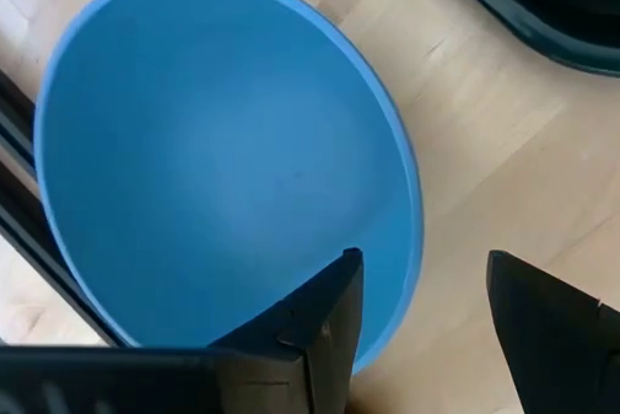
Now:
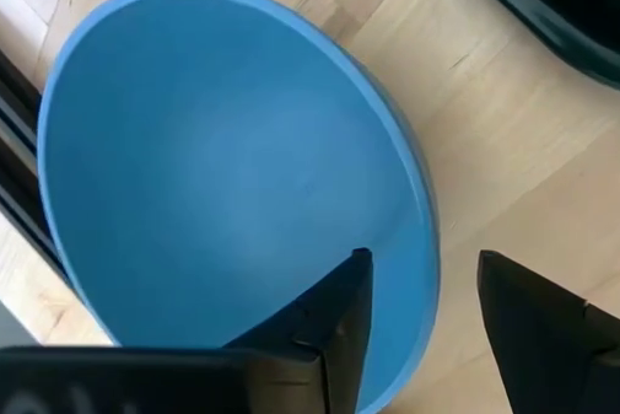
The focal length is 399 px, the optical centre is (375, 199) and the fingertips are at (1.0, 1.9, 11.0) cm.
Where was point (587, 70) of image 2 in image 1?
[546, 52]
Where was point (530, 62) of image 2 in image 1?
[496, 46]
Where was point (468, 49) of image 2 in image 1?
[442, 36]
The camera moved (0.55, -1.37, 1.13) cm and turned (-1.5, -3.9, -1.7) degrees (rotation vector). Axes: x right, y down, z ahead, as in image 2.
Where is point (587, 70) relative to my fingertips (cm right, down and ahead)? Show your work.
Same point in image 1: (546, 52)
Lens distortion: small
Corrected for the turn = (546, 52) rotated by (1.5, 3.9, 1.7) degrees = (586, 41)
Disparity in y = 41 − 70 = -29 px
Pixels from centre = 41 − 199 = -158 px
Depth = (focal length × move down − pixels from centre × move ahead) / disparity = (399 × (-1.37) − (-158) × 1.13) / (-29) = (-546.63 − (-178.54)) / (-29) = -368.09 / (-29) = 12.7 cm
Right of the camera = (x − centre x) × depth / focal length = (587 − 375) × 12.7 / 399 = 6.7 cm
Down from the camera = (y − centre y) × depth / focal length = (70 − 199) × 12.7 / 399 = -4.1 cm
From the fingertips = (right, down, depth) − fingertips = (6.7, -4.1, 12.7) − (1.0, 1.9, 11.0) = (5.7, -6.0, 1.7) cm
Between the fingers? no
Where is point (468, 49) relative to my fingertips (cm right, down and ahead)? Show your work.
Same point in image 1: (442, 36)
Lens distortion: small
Corrected for the turn = (442, 36) rotated by (1.5, 3.9, 1.7) degrees = (476, 24)
Disparity in y = 24 − 49 = -25 px
Pixels from centre = 24 − 199 = -175 px
Depth = (focal length × move down − pixels from centre × move ahead) / disparity = (399 × (-1.37) − (-175) × 1.13) / (-25) = (-546.63 − (-197.75)) / (-25) = -348.88 / (-25) = 14.0 cm
Right of the camera = (x − centre x) × depth / focal length = (468 − 375) × 14.0 / 399 = 3.3 cm
Down from the camera = (y − centre y) × depth / focal length = (49 − 199) × 14.0 / 399 = -5.3 cm
From the fingertips = (right, down, depth) − fingertips = (3.3, -5.3, 14.0) − (1.0, 1.9, 11.0) = (2.3, -7.2, 3.0) cm
Between the fingers? no
